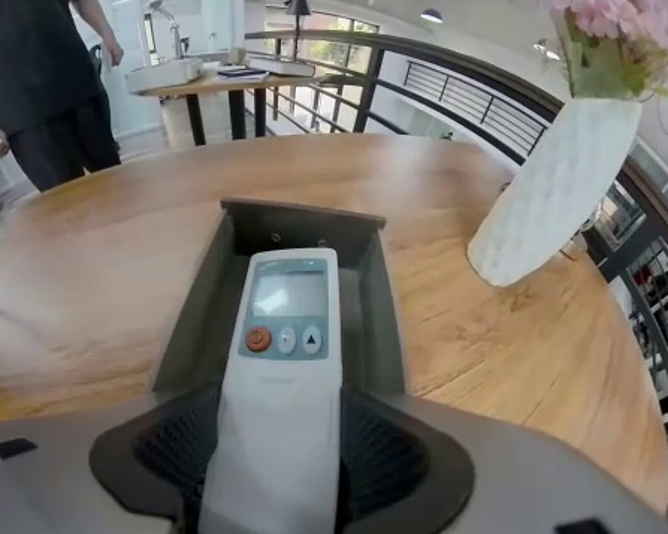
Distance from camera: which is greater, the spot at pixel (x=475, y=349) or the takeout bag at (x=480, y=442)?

I can't find the takeout bag in this picture.

Point to the open dark grey container, then give the depth in centimetres.

(x=190, y=308), 10.3 centimeters

What's the depth of the spot at pixel (x=174, y=124) in this frame? Give it in centimetres.

185.7 centimeters

